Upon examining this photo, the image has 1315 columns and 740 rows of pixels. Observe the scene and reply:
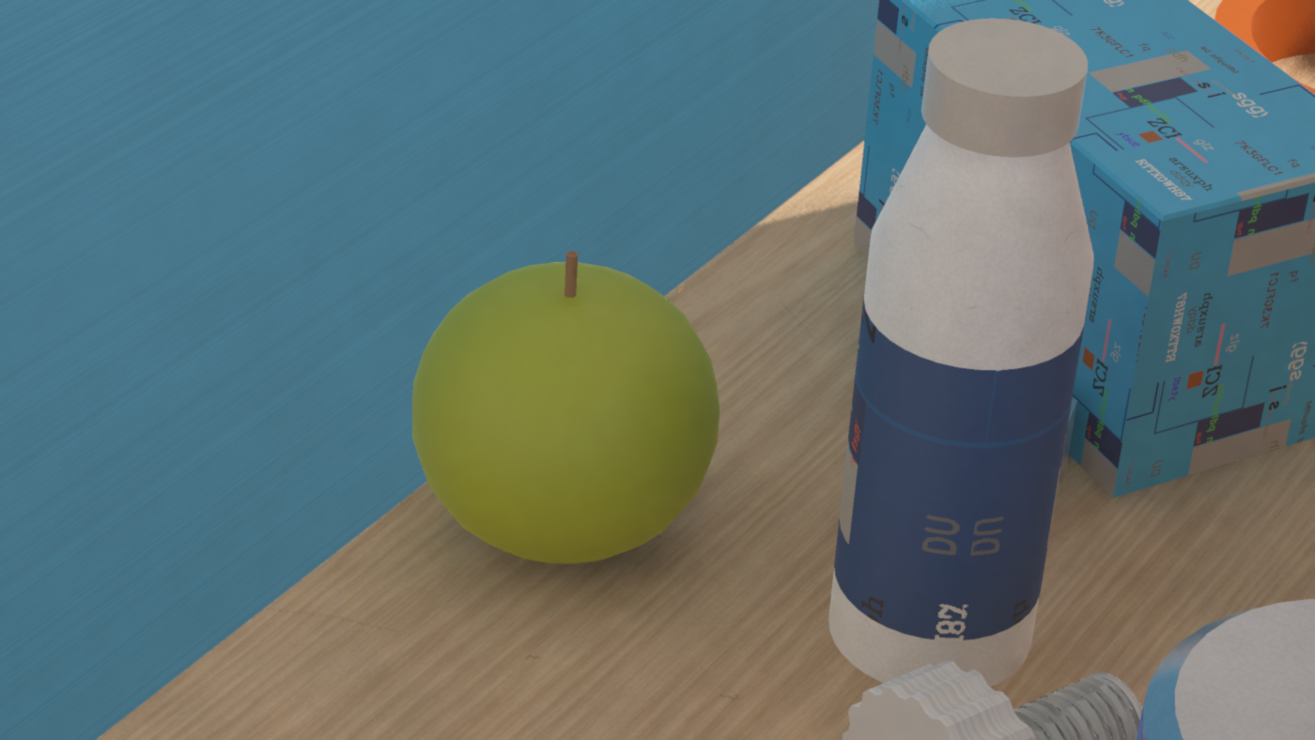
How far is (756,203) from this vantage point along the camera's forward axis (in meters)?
1.516

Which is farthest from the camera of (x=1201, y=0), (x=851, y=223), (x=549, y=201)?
(x=549, y=201)

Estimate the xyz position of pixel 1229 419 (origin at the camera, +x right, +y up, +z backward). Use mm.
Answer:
(132, -11, -668)

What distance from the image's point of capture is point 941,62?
1.772 feet

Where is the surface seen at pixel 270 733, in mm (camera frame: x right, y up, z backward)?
(-78, -74, -586)

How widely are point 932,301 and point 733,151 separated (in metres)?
0.924

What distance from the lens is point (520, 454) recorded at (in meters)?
0.598

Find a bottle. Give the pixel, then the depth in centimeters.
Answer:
(966, 362), 55.7 centimeters

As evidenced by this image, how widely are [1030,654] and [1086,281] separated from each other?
0.319 ft

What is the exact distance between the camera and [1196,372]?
0.653 metres

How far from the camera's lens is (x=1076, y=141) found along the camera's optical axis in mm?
645

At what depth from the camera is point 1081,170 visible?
644mm

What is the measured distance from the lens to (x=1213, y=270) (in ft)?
2.090

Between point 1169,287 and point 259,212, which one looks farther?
point 259,212

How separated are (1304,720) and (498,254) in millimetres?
909

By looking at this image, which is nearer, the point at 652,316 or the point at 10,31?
the point at 652,316

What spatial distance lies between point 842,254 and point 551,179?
59.2 cm

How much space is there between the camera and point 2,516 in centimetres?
107.2
